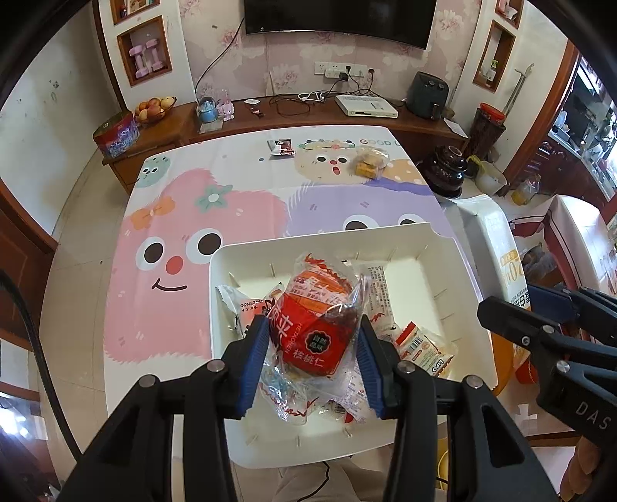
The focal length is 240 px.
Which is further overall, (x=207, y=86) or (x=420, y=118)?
(x=420, y=118)

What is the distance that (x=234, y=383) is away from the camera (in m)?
0.069

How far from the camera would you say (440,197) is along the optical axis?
1.244m

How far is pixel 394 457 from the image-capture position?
0.143 ft

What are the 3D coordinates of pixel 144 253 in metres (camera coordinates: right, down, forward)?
(-0.292, -0.015, 0.354)

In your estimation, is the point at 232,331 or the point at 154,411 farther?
the point at 232,331

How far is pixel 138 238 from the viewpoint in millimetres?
369

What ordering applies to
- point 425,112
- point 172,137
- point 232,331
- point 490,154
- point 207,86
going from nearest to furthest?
point 232,331 → point 172,137 → point 207,86 → point 425,112 → point 490,154

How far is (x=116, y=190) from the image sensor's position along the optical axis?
1.341 metres

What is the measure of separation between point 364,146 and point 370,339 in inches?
20.36

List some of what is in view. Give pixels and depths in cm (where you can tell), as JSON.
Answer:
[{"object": "clear-wrapped red walnut snack", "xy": [314, 331]}, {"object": "orange-and-white packet", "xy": [423, 343], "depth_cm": 25.8}, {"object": "white tray", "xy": [444, 246], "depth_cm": 29.5}, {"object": "cartoon tablecloth", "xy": [186, 216], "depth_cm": 39.2}]

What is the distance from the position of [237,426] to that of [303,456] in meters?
0.081

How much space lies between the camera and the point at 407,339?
27.5cm

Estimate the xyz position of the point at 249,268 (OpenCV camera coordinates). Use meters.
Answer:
(-0.075, 0.008, 0.305)

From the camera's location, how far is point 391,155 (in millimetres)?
487

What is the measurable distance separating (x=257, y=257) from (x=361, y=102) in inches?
52.21

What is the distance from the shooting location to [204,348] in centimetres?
28.9

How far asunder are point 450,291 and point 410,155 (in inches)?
53.25
